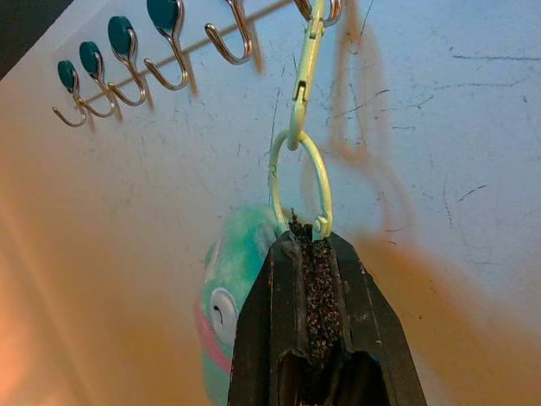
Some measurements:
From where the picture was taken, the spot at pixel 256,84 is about 5 in away.
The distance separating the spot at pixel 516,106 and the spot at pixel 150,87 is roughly 7 in.
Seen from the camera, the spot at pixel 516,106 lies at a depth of 3 in.
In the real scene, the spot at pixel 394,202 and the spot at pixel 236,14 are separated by 3 in, point to point.
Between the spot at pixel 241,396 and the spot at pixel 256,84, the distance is 4 in.
